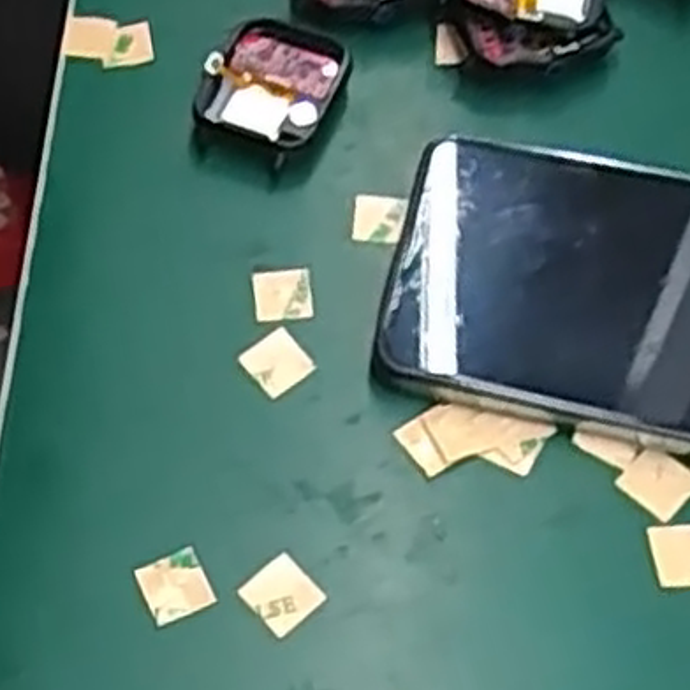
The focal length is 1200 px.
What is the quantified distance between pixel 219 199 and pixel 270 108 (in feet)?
0.10

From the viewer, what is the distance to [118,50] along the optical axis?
0.37 m

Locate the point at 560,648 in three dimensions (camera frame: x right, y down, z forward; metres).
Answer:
(0.050, 0.071, 0.286)

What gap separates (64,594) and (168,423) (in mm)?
52

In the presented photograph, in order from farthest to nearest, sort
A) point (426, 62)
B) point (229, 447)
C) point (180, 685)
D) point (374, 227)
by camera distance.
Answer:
point (426, 62) > point (374, 227) > point (229, 447) > point (180, 685)

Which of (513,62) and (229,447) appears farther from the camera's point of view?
(513,62)

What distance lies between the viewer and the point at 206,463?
0.30m

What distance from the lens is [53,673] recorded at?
0.891 feet

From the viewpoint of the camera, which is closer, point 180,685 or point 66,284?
point 180,685

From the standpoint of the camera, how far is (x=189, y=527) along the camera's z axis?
294 mm

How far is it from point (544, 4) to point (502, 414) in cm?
12.6

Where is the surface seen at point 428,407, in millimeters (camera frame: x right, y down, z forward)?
(21, 16, 310)

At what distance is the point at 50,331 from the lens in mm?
320

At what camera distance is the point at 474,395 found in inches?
12.11

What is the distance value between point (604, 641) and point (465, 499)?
4.6 cm

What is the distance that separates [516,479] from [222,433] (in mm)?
74

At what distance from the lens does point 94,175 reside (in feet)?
1.14

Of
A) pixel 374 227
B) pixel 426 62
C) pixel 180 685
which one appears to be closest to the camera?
pixel 180 685

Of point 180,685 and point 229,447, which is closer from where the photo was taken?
point 180,685

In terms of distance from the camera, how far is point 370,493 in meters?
0.30

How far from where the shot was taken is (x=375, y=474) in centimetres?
30.3

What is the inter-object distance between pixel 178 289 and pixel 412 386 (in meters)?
0.07

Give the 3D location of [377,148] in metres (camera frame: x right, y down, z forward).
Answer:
(0.009, -0.056, 0.352)
